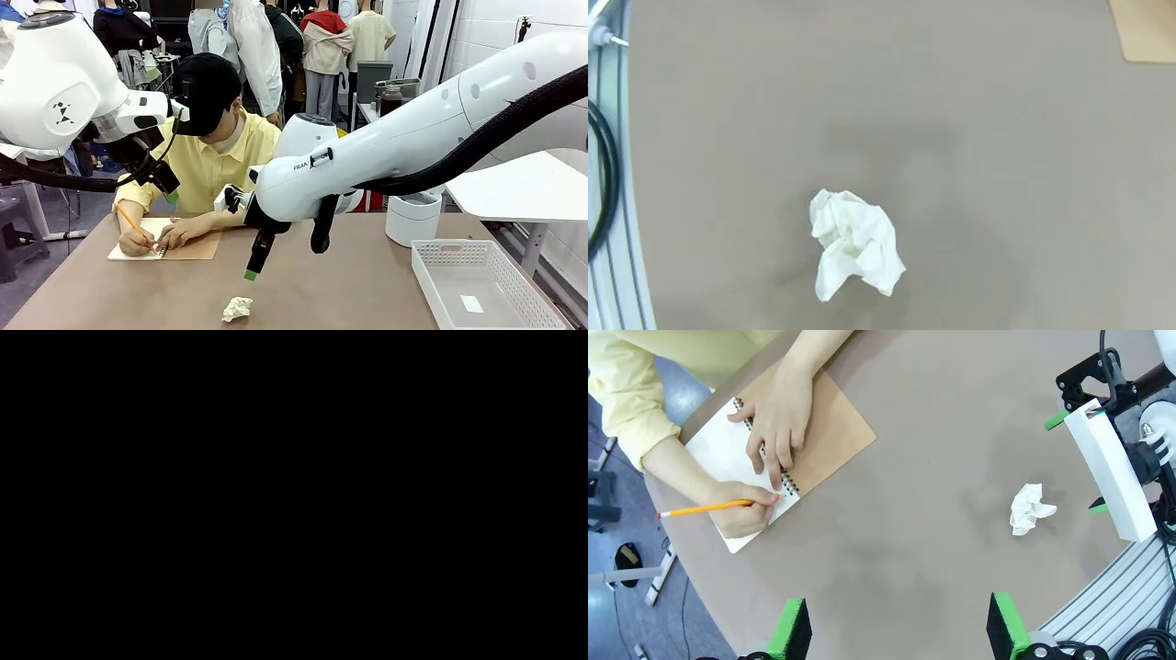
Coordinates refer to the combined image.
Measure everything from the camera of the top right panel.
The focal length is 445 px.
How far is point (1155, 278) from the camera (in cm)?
27.8
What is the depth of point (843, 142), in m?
0.26
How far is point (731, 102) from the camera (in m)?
0.26
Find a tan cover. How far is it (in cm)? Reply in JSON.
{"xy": [1167, 11], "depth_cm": 27.1}
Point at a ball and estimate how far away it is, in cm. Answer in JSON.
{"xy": [852, 243], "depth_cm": 23.7}
